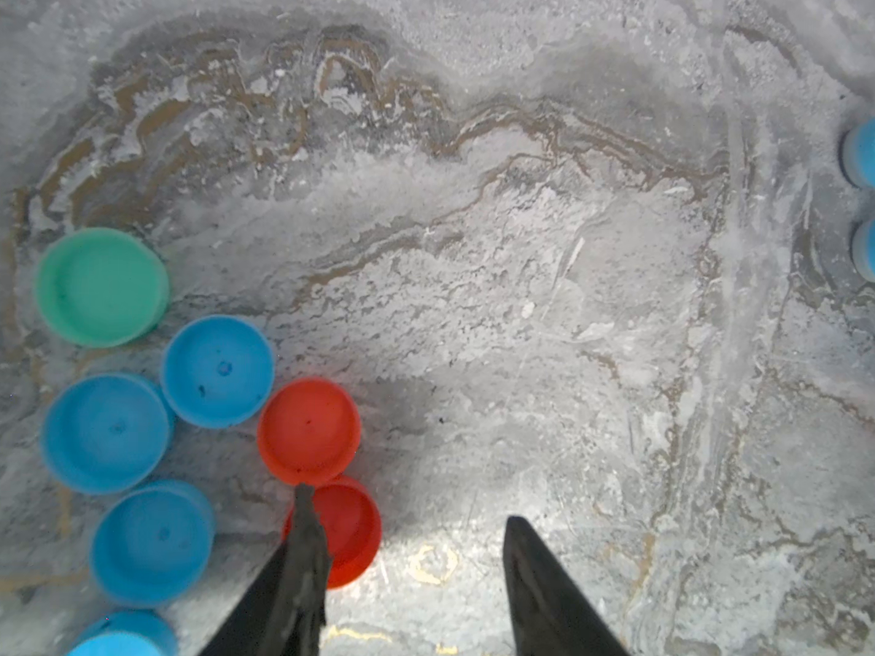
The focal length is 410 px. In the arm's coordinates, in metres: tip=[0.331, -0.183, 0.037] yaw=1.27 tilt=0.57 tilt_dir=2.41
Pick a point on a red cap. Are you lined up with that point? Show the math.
Red cap: pixel (354, 534)
Spot straight below the gripper: (391, 496)
Gap right in the image: about -0.010 m
Gap up in the image: about -0.007 m
Image right, in the arm's axes = (cos(yaw), sin(yaw)) = (cos(1.27), sin(1.27)) = (0.296, 0.955)
Image up, in the arm's axes = (-sin(yaw), cos(yaw)) = (-0.955, 0.296)
Move = gap right * image right + gap up * image up = -0.010 * (0.296, 0.955) + (-0.007) * (-0.955, 0.296) = (0.004, -0.012) m
Target = tip + move = (0.331, -0.183) + (0.004, -0.012) = (0.335, -0.195) m
Distance to move = sqrt(0.004^2 + (-0.012)^2) = 0.013 m
Lined up (within 0.02 m)? 0.013 < 0.02, so yes
